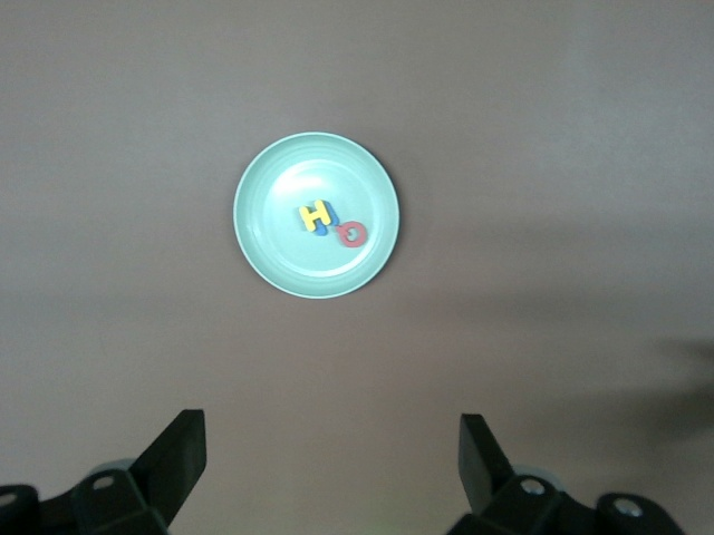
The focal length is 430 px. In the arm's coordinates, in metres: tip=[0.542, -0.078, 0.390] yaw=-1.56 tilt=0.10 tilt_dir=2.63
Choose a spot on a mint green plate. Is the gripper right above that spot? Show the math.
Mint green plate: pixel (324, 261)
Where the gripper would land: (366, 270)
Error right in the picture ≈ -0.054 m
Error up in the picture ≈ 0.011 m
Picture right, in the arm's axes = (cos(yaw), sin(yaw)) = (cos(-1.56), sin(-1.56)) = (0.011, -1.000)
Picture up, in the arm's axes = (-sin(yaw), cos(yaw)) = (1.000, 0.011)
Move = error right × picture right + error up × picture up = -0.054 × (0.011, -1.000) + 0.011 × (1.000, 0.011) = (0.010, 0.054) m
New position = tip + move = (0.542, -0.078) + (0.010, 0.054) = (0.552, -0.024) m
Length of the move = √(0.010² + 0.054²) = 0.055 m
Lined up (within 0.02 m)? 0.055 ≥ 0.02, so no
